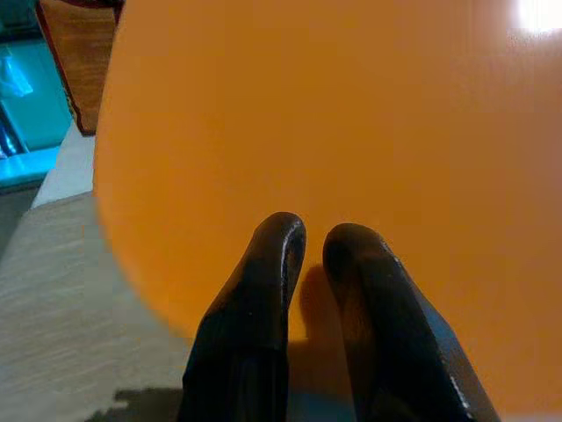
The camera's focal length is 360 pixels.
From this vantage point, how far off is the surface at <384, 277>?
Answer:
71 millimeters.
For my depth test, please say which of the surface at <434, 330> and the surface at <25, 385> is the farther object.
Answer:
The surface at <25, 385>.
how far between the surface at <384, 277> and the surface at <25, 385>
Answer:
153 millimeters.
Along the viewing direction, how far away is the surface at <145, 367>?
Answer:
143 millimeters.
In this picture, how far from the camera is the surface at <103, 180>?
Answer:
144 millimeters.
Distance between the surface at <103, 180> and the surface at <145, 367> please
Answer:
77 millimeters.
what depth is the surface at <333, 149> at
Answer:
126 millimeters.
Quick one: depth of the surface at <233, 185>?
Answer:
128 millimeters.
